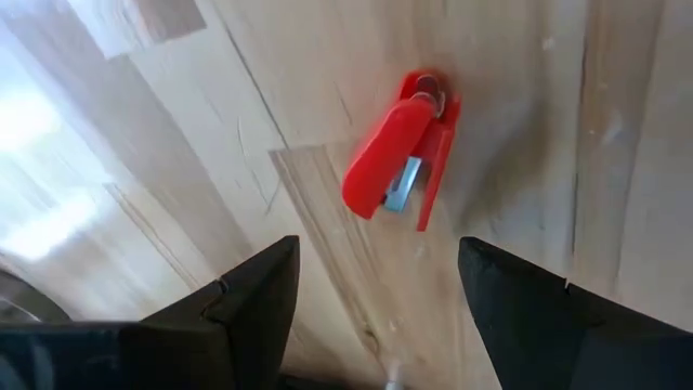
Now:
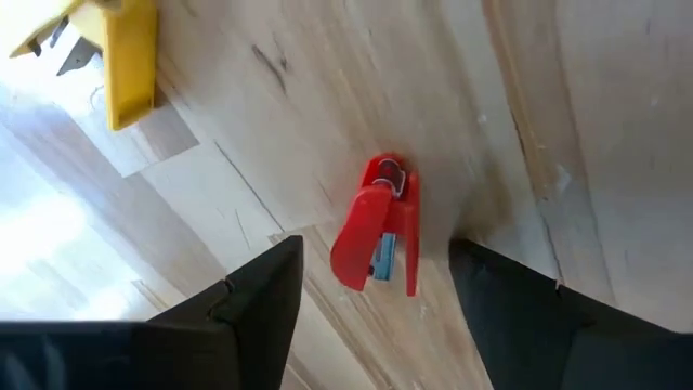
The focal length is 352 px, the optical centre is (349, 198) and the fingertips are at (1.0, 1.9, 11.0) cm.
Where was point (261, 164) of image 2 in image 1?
[278, 66]
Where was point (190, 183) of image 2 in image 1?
[187, 77]
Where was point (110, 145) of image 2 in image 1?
[96, 15]
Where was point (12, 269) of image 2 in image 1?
out of view
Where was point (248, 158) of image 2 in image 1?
[263, 57]
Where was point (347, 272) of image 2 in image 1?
[358, 197]
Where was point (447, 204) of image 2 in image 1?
[482, 136]
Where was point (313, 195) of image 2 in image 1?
[331, 109]
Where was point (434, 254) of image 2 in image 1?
[449, 194]
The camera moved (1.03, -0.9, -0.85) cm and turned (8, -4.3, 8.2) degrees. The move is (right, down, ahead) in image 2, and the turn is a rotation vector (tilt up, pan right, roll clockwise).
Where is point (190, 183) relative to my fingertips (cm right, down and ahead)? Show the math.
Match in image 1: (187, 77)
Lens distortion: small
Without the rotation = (187, 77) rotated by (-8, 4.3, -8.2) degrees = (211, 153)
Parallax in y = 153 - 183 = -30 px
Pixels from centre = 153 - 198 = -45 px
Depth = (focal length * move down - pixels from centre * move ahead) / parallax = (352 * (-0.9) - (-45) * (-0.85)) / (-30) = (-316.8 - 38.25) / (-30) = -355.05 / (-30) = 11.8 cm
Right of the camera = (x - centre x) * depth / focal length = (190 - 349) * 11.8 / 352 = -5.3 cm
Down from the camera = (y - centre y) * depth / focal length = (183 - 198) * 11.8 / 352 = -0.5 cm
Offset = (right, down, depth) - fingertips = (-5.3, -0.5, 11.8) - (1.0, 1.9, 11.0) = (-6.3, -2.4, 0.8) cm
Between the fingers? no
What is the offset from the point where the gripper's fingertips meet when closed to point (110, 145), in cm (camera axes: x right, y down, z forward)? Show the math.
Match in image 1: (96, 15)
Lens distortion: small
Without the rotation = (96, 15) rotated by (-8, 4.3, -8.2) degrees = (128, 112)
Parallax in y = 112 - 145 = -33 px
Pixels from centre = 112 - 198 = -86 px
Depth = (focal length * move down - pixels from centre * move ahead) / parallax = (352 * (-0.9) - (-86) * (-0.85)) / (-33) = (-316.8 - 73.1) / (-33) = -389.9 / (-33) = 11.8 cm
Right of the camera = (x - centre x) * depth / focal length = (110 - 349) * 11.8 / 352 = -8.0 cm
Down from the camera = (y - centre y) * depth / focal length = (145 - 198) * 11.8 / 352 = -1.8 cm
Offset = (right, down, depth) - fingertips = (-8.0, -1.8, 11.8) - (1.0, 1.9, 11.0) = (-9.0, -3.7, 0.8) cm
Between the fingers? no
